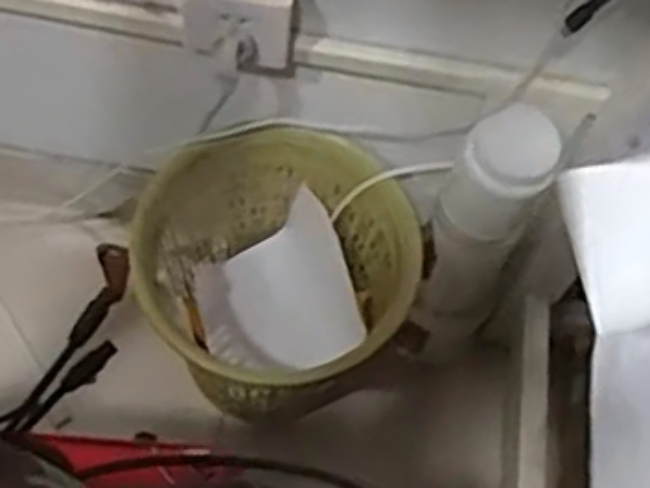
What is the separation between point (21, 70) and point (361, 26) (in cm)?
41.9

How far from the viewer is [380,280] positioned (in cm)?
114.0

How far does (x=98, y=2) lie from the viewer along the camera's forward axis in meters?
0.939

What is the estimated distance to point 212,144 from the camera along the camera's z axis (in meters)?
1.055

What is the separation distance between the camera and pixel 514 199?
0.937 m

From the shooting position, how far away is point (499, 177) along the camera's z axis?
3.062 ft

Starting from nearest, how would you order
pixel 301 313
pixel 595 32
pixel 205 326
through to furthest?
pixel 595 32 → pixel 205 326 → pixel 301 313

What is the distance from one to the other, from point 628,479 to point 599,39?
47.5cm

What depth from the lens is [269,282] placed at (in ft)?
4.169

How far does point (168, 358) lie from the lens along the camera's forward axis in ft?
4.232

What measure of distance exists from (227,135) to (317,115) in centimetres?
8.8

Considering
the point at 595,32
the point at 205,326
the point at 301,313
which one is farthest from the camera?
the point at 301,313

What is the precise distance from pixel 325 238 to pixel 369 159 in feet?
0.621

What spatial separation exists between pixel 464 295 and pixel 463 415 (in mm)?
190

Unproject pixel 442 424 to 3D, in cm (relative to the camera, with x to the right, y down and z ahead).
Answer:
(13.2, 20.4, 125.6)

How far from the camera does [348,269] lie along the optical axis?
1.201m

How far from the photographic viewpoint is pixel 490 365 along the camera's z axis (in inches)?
49.92

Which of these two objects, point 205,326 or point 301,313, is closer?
point 205,326

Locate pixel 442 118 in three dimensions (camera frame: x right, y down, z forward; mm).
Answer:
(105, -112, 1002)

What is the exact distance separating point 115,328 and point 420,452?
38.3cm

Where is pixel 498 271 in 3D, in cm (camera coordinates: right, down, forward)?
(17.1, 2.8, 111.0)

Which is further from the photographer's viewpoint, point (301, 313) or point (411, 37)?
point (301, 313)
